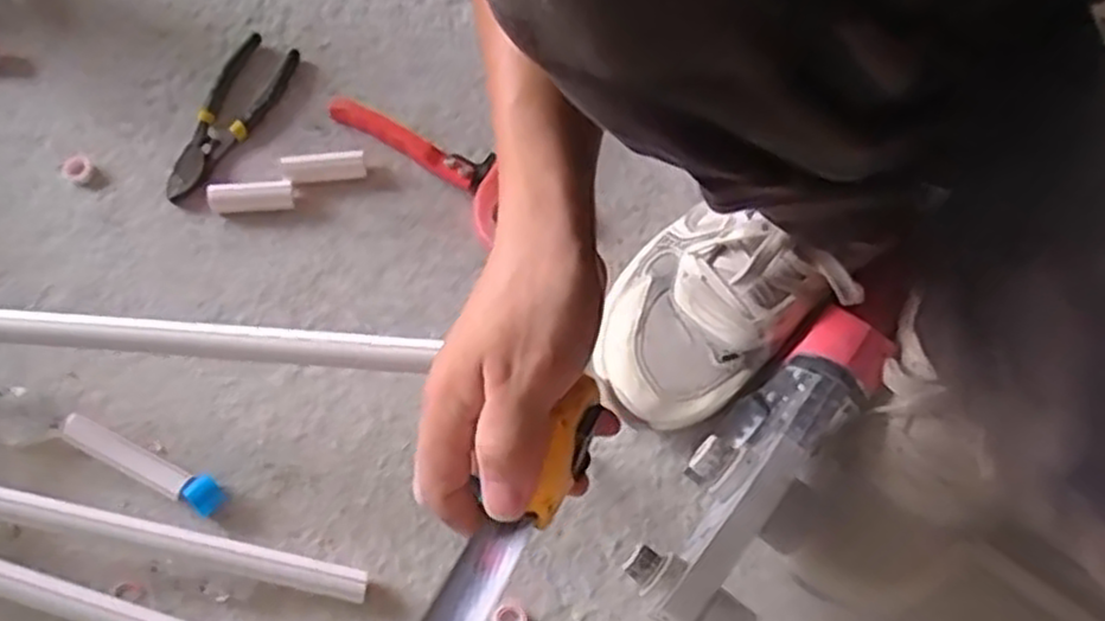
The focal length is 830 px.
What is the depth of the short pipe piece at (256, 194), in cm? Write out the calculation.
Edge pixels: (207, 200), (295, 194)
True size across the line of sight ≈ 6.7 cm
Size in pixels = √((295 − 207)² + (200 − 194)²) = 88 px
Distance = focal length × true size ÷ size in pixels = 830 × 6.7 ÷ 88 = 63.2 cm
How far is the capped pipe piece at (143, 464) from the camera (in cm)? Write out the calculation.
Edge pixels: (64, 420), (223, 506)
True size across the line of sight ≈ 12.1 cm
Size in pixels = √((223 − 64)² + (506 − 420)²) = 181 px
Distance = focal length × true size ÷ size in pixels = 830 × 12.1 ÷ 181 = 55.5 cm
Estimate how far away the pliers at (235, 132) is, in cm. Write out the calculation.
Edge pixels: (260, 37), (166, 198)
True size across the line of sight ≈ 14.6 cm
Size in pixels = √((260 − 166)² + (198 − 37)²) = 186 px
Distance = focal length × true size ÷ size in pixels = 830 × 14.6 ÷ 186 = 65.2 cm
